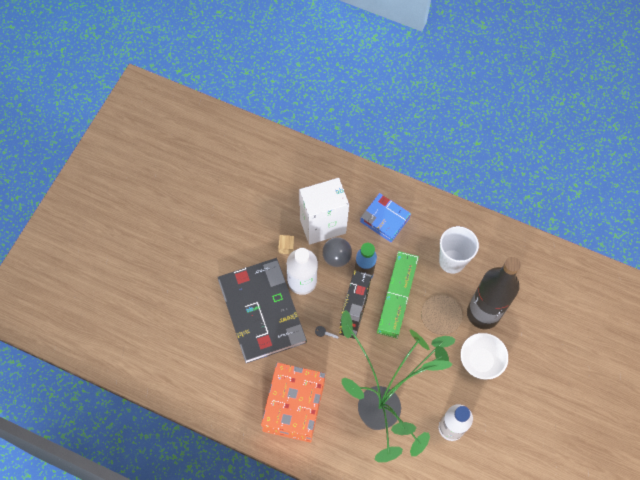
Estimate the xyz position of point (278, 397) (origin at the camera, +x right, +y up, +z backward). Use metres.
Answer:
(-0.085, -0.321, -1.807)

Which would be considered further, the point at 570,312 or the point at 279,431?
the point at 570,312

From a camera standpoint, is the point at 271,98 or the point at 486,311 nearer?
the point at 486,311

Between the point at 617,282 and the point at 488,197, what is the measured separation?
106.6 cm

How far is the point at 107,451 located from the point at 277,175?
113.1 cm

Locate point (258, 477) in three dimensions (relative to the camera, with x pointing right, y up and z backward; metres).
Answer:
(-0.185, -0.714, -2.660)

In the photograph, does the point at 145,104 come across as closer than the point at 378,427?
No

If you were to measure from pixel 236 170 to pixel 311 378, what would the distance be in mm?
554

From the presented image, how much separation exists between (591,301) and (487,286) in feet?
1.119

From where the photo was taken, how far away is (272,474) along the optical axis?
266.4cm

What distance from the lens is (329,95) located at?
125.13 inches

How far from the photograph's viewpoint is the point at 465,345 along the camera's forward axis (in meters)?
1.904

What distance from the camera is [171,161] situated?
6.885ft

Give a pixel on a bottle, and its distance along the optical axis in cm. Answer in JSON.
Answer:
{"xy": [455, 422], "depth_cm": 174.6}

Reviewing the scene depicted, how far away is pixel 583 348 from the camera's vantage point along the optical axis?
1.935 meters

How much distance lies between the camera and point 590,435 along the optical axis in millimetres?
1862

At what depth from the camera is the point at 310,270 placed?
1.869 m

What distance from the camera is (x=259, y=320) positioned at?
1.927 metres
